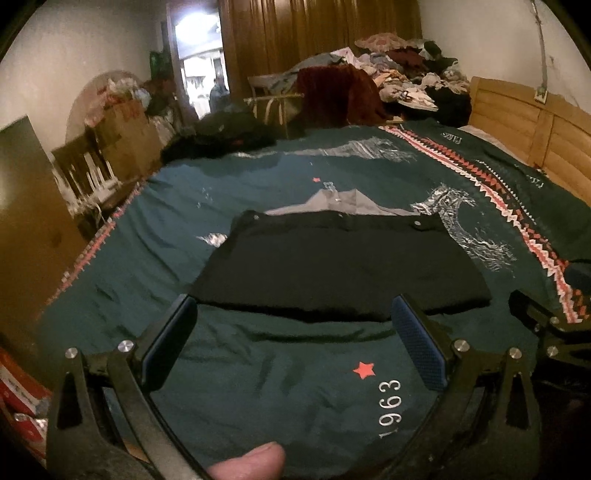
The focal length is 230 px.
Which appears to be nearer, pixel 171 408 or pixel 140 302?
pixel 171 408

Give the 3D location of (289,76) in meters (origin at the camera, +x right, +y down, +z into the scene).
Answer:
(-0.016, -1.194, 1.414)

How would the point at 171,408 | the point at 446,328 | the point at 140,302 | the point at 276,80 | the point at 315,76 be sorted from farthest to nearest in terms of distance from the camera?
the point at 276,80 > the point at 315,76 > the point at 140,302 > the point at 446,328 > the point at 171,408

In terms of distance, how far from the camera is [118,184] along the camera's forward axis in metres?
1.23

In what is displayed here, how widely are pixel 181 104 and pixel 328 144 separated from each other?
184.5 centimetres

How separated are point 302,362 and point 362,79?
5.473 ft

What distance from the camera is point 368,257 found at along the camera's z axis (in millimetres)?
410

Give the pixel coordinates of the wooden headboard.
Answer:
[536, 126]

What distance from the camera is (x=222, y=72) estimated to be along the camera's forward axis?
73.61 inches

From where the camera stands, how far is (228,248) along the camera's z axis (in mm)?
445

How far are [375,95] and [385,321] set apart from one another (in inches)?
62.00

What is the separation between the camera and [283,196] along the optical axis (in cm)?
62.8

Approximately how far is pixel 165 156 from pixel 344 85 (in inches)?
48.37

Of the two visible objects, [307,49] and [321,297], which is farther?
[307,49]

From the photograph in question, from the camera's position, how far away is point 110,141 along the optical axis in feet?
3.73

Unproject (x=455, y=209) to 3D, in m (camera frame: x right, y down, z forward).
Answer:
(0.458, -0.074, 0.511)

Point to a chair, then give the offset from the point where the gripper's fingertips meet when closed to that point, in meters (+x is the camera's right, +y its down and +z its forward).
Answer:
(273, 100), offset (-0.092, -0.740, 0.904)

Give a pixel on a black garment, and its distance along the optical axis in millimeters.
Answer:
(332, 262), 400 millimeters

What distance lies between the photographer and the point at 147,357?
0.06 m

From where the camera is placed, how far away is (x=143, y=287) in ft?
1.23

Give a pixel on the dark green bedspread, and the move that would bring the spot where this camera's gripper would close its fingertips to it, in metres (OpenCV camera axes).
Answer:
[277,377], offset (-0.018, 0.154, 0.131)

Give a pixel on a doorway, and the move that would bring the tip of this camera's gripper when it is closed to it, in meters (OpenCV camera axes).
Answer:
(200, 67), offset (-1.027, -1.928, 1.752)
